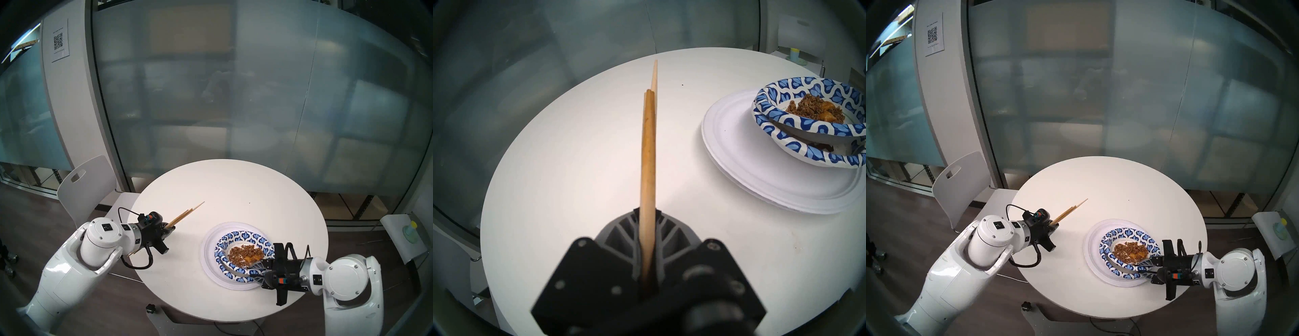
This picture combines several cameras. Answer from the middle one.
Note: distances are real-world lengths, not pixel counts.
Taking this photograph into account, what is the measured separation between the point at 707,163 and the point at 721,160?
3.7 centimetres

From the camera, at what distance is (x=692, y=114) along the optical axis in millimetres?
318

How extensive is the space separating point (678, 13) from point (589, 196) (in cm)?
104.7

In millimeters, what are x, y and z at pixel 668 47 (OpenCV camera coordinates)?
(113, -668, 852)

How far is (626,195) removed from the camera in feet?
0.760

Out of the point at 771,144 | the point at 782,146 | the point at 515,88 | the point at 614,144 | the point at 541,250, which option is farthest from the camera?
the point at 515,88

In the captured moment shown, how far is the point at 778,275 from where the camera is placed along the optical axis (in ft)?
0.428

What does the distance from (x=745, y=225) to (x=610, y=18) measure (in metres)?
0.875

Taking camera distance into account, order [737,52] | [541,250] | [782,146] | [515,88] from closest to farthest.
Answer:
[782,146] → [541,250] → [737,52] → [515,88]

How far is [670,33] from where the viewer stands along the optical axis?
80.5cm

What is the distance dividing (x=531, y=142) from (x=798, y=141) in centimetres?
53.2

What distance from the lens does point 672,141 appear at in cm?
28.2

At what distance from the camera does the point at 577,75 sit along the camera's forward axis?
0.679 m

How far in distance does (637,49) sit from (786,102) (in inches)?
30.46

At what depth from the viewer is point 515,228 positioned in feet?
0.773

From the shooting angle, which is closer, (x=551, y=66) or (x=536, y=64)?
(x=536, y=64)

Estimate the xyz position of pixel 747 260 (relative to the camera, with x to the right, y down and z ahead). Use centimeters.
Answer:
(9.9, 9.3, 14.8)

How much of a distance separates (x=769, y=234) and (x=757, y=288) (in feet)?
0.190

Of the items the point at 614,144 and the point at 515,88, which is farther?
the point at 515,88

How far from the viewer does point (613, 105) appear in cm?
41.7

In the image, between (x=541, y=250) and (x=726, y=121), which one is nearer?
(x=541, y=250)

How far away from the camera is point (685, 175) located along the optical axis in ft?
0.756

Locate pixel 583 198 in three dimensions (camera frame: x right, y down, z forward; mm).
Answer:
(-100, 47, 247)
